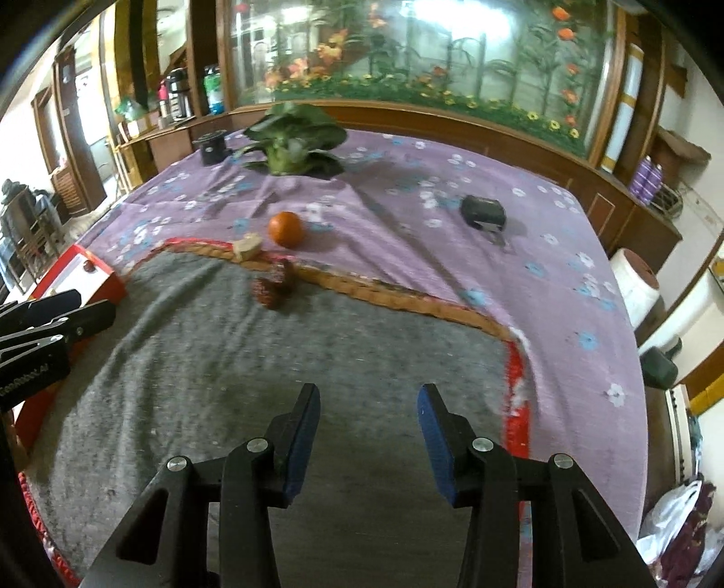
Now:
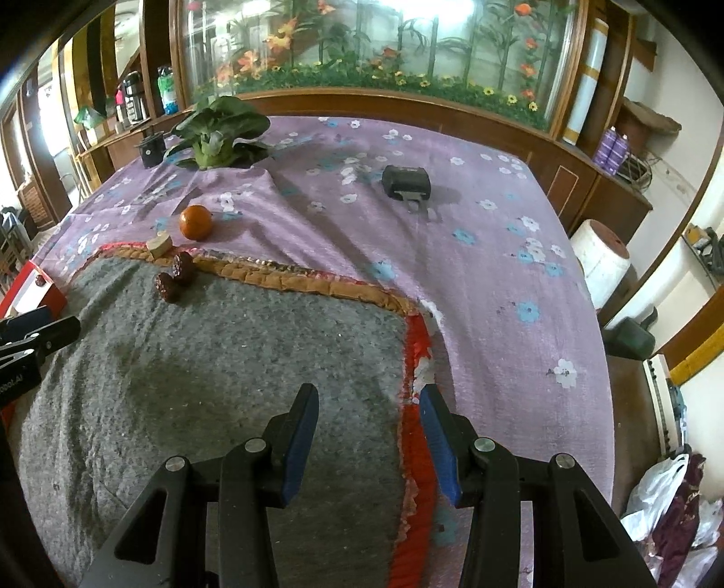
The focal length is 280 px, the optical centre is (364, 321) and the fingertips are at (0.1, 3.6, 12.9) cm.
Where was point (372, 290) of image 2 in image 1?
[477, 316]
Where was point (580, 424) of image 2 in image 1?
[627, 437]
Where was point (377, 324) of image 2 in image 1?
[484, 347]
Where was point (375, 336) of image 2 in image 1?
[482, 357]
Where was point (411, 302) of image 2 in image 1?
[503, 328]
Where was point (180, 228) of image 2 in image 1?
[270, 232]
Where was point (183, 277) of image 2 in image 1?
[286, 284]
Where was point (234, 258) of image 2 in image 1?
[338, 271]
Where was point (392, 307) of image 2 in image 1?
[494, 332]
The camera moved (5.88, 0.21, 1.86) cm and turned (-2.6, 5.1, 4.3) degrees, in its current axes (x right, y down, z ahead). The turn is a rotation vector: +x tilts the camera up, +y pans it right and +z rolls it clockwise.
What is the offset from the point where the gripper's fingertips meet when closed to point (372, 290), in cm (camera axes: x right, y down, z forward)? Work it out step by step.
In image 1: (477, 316)
Lens distortion: too large to triangulate
Depth by eye: about 18.2 cm
Right of the camera = (x - centre x) * depth / focal length = (372 - 364) * 18.2 / 280 = 0.5 cm
Down from the camera = (y - centre y) * depth / focal length = (290 - 321) * 18.2 / 280 = -2.0 cm
From the fingertips = (right, down, depth) - fingertips = (0.5, -2.0, 18.2) - (0.1, 3.6, 12.9) = (0.4, -5.6, 5.3) cm
Between the fingers? no
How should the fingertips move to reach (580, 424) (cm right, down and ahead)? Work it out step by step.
In image 1: (627, 437)
Lens distortion: too large to triangulate
Depth by eye: about 14.3 cm
Right of the camera: about 15.2 cm
Down from the camera: about 7.2 cm
From the fingertips = (right, down, depth) - fingertips = (15.2, 7.2, 14.3) - (0.1, 3.6, 12.9) = (15.1, 3.6, 1.4) cm
Between the fingers? no
